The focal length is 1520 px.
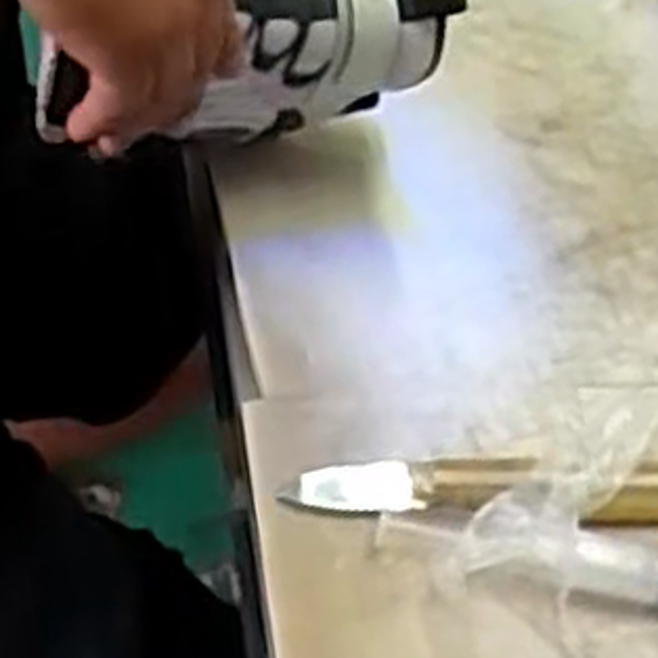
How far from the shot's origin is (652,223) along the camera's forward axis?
776 millimetres

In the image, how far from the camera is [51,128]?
62.9 cm

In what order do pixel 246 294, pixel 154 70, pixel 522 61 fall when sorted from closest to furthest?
1. pixel 154 70
2. pixel 246 294
3. pixel 522 61

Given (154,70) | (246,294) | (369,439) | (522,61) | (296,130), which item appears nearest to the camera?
(154,70)

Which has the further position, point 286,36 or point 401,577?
point 286,36

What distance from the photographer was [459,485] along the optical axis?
585 mm

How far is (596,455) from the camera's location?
0.590 meters

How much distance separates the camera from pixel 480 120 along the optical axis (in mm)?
839

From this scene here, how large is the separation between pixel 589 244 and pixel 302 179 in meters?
0.145

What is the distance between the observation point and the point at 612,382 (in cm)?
66.4

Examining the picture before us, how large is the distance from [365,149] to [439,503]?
257mm

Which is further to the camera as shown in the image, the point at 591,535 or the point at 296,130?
the point at 296,130

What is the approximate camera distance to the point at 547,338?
0.683m

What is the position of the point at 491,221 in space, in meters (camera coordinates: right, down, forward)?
(0.080, -0.053, 0.744)

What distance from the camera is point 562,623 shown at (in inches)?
21.66

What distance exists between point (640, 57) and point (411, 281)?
0.934 feet

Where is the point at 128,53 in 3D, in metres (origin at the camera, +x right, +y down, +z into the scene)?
(-0.070, -0.096, 0.529)

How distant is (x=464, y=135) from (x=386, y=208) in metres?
0.105

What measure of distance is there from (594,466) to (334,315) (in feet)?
0.493

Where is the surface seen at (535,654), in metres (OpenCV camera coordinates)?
(0.073, 0.114, 0.537)

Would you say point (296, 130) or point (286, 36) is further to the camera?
point (296, 130)

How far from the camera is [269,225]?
72.9cm

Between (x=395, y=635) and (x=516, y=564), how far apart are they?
0.052m
